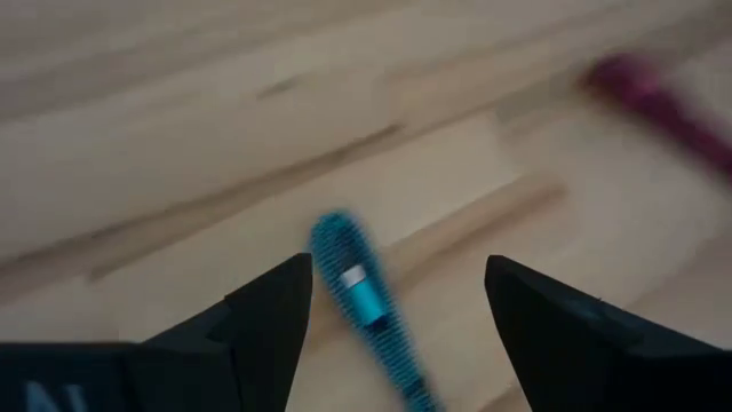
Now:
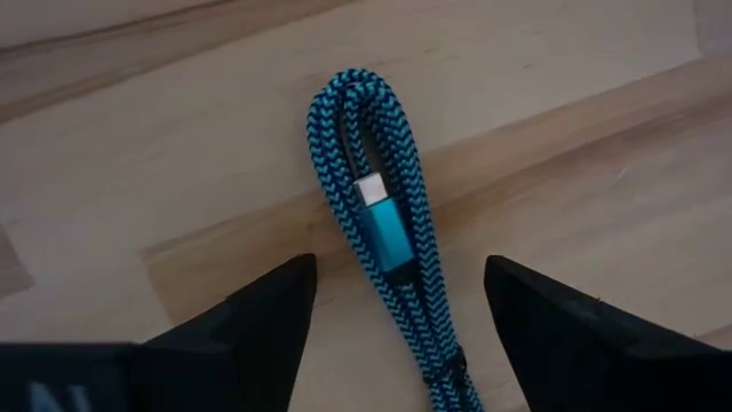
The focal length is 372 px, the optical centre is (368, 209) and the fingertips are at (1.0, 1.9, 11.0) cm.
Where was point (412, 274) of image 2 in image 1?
[384, 325]
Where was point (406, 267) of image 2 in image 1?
[380, 320]
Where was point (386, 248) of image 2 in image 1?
[364, 311]
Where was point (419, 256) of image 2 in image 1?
[387, 312]
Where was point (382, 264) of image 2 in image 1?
[365, 321]
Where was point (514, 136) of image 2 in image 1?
[429, 234]
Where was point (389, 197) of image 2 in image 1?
[366, 277]
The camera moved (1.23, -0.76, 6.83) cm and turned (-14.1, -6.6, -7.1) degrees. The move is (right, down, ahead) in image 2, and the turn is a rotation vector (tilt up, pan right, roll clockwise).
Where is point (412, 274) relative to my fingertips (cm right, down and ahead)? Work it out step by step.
Match in image 1: (384, 325)
Lens distortion: small
With the camera's turn undone = (384, 325) rotated by (14.1, 6.6, 7.1) degrees = (417, 234)
Parallax in y = 234 − 274 = -40 px
Pixels from centre = 234 − 209 = 25 px
Depth = (focal length × move down − pixels from centre × move ahead) ÷ parallax = (372 × (-0.76) − 25 × 6.83) ÷ (-40) = (-282.72 − 170.75) ÷ (-40) = -453.47 ÷ (-40) = 11.3 cm
Right of the camera = (x − centre x) × depth ÷ focal length = (412 − 368) × 11.3 ÷ 372 = 1.3 cm
Down from the camera = (y − centre y) × depth ÷ focal length = (274 − 209) × 11.3 ÷ 372 = 2.0 cm
Offset = (right, down, depth) − fingertips = (1.3, 2.0, 11.3) − (1.0, 1.9, 11.0) = (0.3, 0.1, 0.3) cm
Between the fingers? yes
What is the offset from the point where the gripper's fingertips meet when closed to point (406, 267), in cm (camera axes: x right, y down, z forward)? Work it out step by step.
Match in image 1: (380, 320)
Lens distortion: small
With the camera's turn undone = (380, 320) rotated by (14.1, 6.6, 7.1) degrees = (414, 229)
Parallax in y = 229 − 267 = -38 px
Pixels from centre = 229 − 209 = 20 px
Depth = (focal length × move down − pixels from centre × move ahead) ÷ parallax = (372 × (-0.76) − 20 × 6.83) ÷ (-38) = (-282.72 − 136.6) ÷ (-38) = -419.32 ÷ (-38) = 11.0 cm
Right of the camera = (x − centre x) × depth ÷ focal length = (406 − 368) × 11.0 ÷ 372 = 1.1 cm
Down from the camera = (y − centre y) × depth ÷ focal length = (267 − 209) × 11.0 ÷ 372 = 1.7 cm
Offset = (right, down, depth) − fingertips = (1.1, 1.7, 11.0) − (1.0, 1.9, 11.0) = (0.1, -0.2, 0.0) cm
Between the fingers? yes
